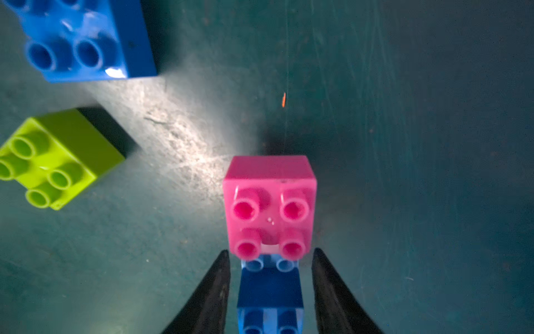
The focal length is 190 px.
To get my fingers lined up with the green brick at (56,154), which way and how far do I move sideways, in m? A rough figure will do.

Seen from the wrist camera, the green brick at (56,154) is offset from the fingertips by 0.09 m left.

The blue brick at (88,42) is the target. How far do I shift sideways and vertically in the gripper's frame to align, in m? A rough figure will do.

The alignment correction needed for the blue brick at (88,42) in the end effector's frame is 0.06 m left and 0.09 m up.

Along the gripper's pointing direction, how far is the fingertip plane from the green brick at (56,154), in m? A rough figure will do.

The forward distance from the fingertips along the tool axis to the green brick at (56,154) is 0.01 m.

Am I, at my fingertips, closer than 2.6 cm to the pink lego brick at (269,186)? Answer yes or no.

no

